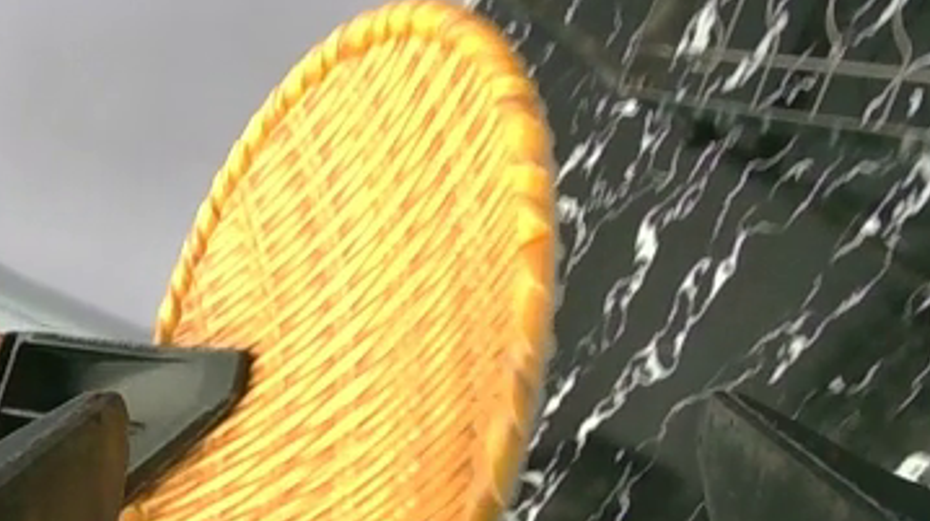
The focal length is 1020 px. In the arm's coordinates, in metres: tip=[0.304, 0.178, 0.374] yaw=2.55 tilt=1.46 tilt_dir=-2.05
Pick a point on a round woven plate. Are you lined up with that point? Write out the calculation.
Round woven plate: pixel (371, 244)
Where the gripper would land, going straight down: (492, 437)
Offset right in the picture: about -0.049 m
Offset up in the picture: about 0.066 m
Picture right, in the arm's axes = (cos(yaw), sin(yaw)) = (cos(2.55), sin(2.55)) = (-0.830, 0.558)
Picture up, in the arm's axes = (-sin(yaw), cos(yaw)) = (-0.558, -0.830)
Move = offset right * picture right + offset up * picture up = -0.049 * (-0.830, 0.558) + 0.066 * (-0.558, -0.830) = (0.004, -0.082) m
Goal = tip + move = (0.304, 0.178) + (0.004, -0.082) = (0.308, 0.096) m
Length of the move = sqrt(0.004^2 + (-0.082)^2) = 0.082 m
Lined up (within 0.02 m)? 0.082 >= 0.02, so no
